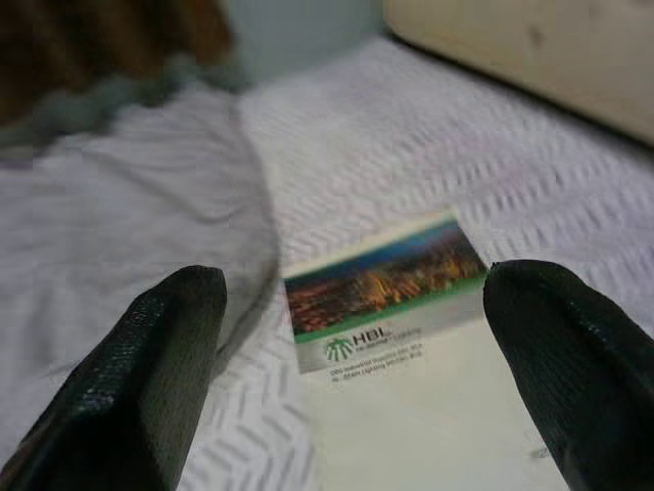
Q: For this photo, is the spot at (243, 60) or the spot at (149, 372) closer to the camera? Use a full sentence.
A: From the camera's viewpoint, the closer of the spot at (243, 60) and the spot at (149, 372) is the spot at (149, 372).
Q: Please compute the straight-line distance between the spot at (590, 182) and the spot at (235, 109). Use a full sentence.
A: The distance from the spot at (590, 182) to the spot at (235, 109) is 0.617 metres.
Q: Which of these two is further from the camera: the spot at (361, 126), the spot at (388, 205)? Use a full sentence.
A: Between the spot at (361, 126) and the spot at (388, 205), the more distant from the lens is the spot at (361, 126).
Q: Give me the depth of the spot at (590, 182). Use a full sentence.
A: The depth at the spot at (590, 182) is 0.441 metres.
